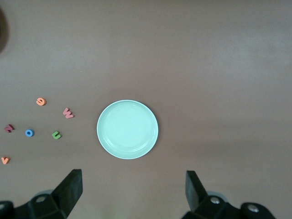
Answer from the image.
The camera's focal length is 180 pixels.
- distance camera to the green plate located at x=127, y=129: 59.1 centimeters
